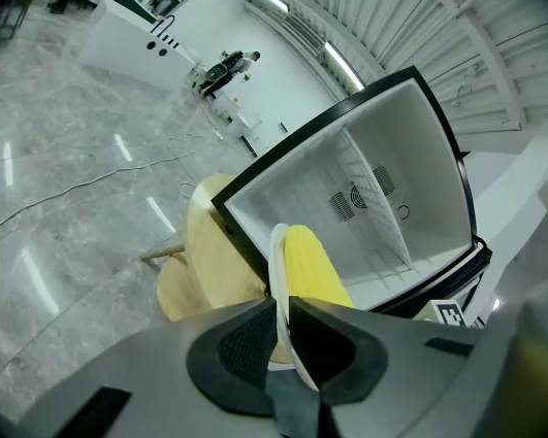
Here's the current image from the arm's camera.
Question: Find the distance between the spot at column 256, row 163 and the camera. Tell me briefly.
Answer: Looks like 0.254 m.

Question: Has the spot at column 287, row 125 got more than 4.6 m of space between it and the camera? Write 1 for yes and 0 for no.
Answer: 0

Question: Quick one: depth of the spot at column 318, row 232? Tell me briefly.
Answer: 0.481 m from the camera.

Question: What distance is the spot at column 260, row 152 from the camera at? Tell me briefly.
Answer: Looks like 3.499 m.

